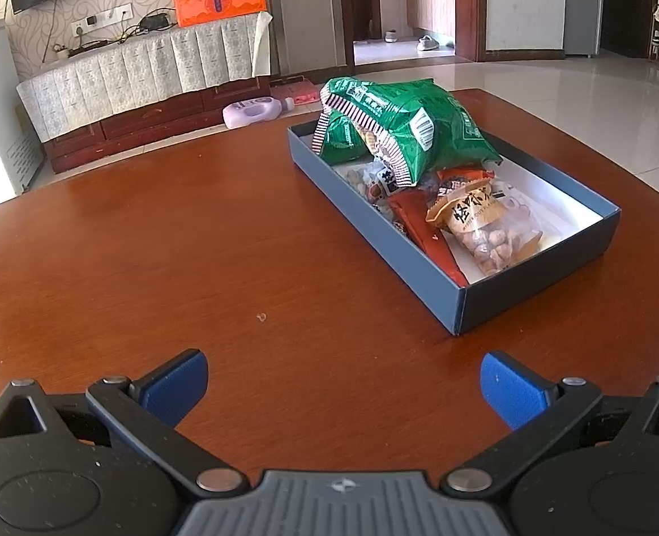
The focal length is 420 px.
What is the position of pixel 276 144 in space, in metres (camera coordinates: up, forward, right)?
(0.156, 0.518, -0.068)

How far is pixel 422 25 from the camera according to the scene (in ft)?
10.83

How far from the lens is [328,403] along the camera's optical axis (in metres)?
0.23

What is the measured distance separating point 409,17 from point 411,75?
5.201 ft

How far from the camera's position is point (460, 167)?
34.8 cm

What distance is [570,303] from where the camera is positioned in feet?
0.87

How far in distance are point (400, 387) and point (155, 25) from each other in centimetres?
231.7

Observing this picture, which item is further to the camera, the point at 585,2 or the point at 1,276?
the point at 585,2

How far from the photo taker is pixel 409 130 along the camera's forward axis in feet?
1.00

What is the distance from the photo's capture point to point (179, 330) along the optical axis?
0.28 metres

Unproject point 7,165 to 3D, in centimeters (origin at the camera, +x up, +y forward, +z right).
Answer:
(45.5, 149.3, -150.0)

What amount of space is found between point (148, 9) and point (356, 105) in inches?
86.40

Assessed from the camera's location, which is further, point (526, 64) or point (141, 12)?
point (526, 64)

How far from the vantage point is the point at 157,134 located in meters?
1.88

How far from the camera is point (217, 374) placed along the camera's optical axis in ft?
0.83

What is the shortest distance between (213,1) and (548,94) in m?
1.86

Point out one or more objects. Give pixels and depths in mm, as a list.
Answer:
- puffy green foil snack bag (403, 132): 310 mm
- round reddish-brown wooden table (132, 251): 370 mm
- tan label (479, 220): 283 mm

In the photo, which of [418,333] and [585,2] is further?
[585,2]
